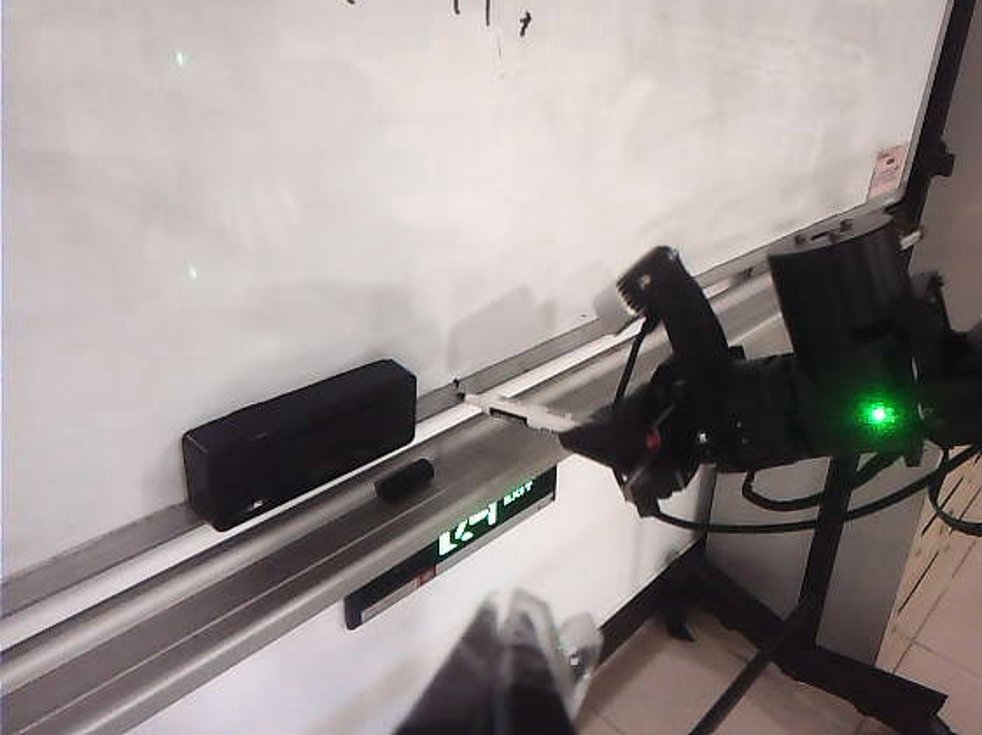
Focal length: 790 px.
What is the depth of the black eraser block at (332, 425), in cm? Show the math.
True span ≈ 12.9 cm
Edge pixels: (187, 488), (416, 390)
Span in the image = √((416 − 187)² + (488 − 390)²) = 249 px
Distance from the camera = focal length × true span ÷ span in the image = 790 × 12.9 ÷ 249 = 40.9 cm
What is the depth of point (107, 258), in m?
0.334
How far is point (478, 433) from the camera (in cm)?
54.5
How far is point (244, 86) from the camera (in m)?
0.351
